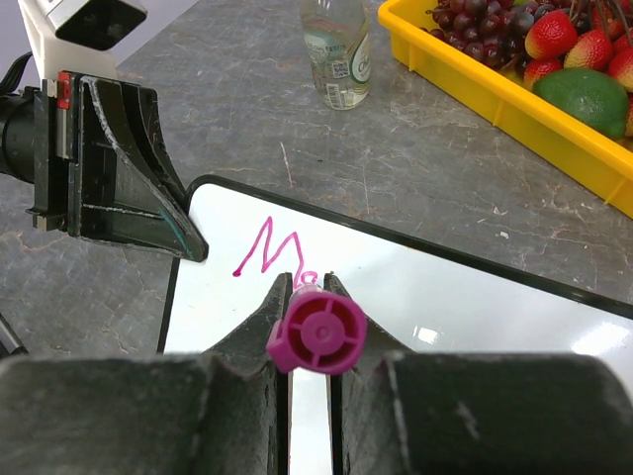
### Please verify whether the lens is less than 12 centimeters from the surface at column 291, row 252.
No

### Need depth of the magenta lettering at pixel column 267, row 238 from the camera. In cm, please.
22.6 centimeters

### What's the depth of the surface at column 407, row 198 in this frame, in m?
0.375 meters

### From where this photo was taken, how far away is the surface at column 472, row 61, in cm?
36.0 centimeters

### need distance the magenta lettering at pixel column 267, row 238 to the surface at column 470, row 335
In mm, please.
120 millimeters

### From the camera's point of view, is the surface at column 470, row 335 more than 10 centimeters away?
Yes

